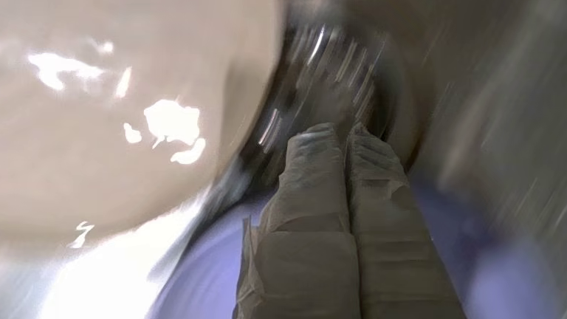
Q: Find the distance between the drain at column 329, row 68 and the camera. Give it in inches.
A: ~7.3 inches
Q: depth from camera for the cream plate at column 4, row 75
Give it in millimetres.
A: ~176 millimetres
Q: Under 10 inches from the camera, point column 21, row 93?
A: yes
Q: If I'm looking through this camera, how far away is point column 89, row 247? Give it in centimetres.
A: ~21.0 centimetres
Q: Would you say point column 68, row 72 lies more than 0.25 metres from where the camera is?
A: no
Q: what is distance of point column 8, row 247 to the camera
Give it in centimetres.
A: ~20.4 centimetres
